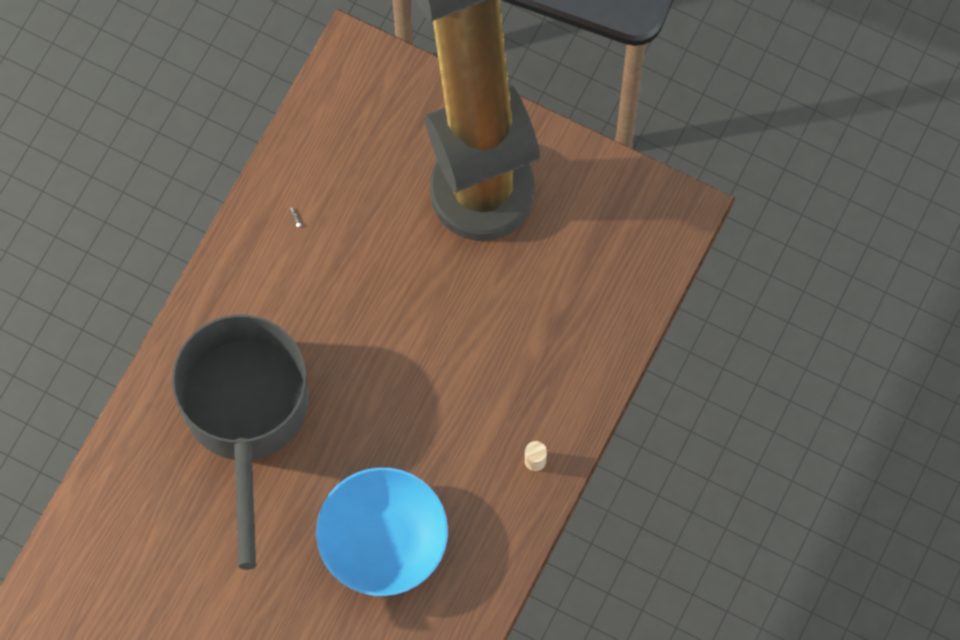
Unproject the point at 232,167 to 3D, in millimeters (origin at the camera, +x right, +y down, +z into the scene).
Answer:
(-402, -247, 4468)

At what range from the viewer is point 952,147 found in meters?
4.476

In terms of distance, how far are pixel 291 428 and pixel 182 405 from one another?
14.9 cm

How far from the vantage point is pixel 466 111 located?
3356mm

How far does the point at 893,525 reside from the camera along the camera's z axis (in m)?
4.277

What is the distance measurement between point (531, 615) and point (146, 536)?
2.913ft

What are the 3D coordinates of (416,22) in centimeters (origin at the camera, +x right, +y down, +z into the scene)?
(-10.5, -49.1, 454.9)

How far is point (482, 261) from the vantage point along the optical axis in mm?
3643

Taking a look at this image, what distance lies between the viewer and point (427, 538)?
3.512 meters

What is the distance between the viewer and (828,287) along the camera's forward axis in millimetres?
4401

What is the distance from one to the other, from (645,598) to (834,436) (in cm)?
39.8

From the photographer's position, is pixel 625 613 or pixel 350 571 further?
pixel 625 613

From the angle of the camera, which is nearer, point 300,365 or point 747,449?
point 300,365

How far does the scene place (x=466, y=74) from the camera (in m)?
3.278

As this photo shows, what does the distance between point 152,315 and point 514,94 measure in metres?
1.127

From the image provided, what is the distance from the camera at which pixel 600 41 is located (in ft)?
14.885

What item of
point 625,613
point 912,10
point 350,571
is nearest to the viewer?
point 350,571
